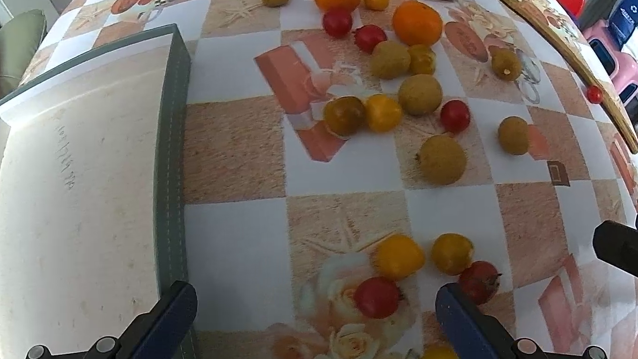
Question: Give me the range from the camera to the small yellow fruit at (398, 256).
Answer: 13 centimeters

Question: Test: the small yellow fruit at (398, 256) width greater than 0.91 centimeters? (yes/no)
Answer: Yes

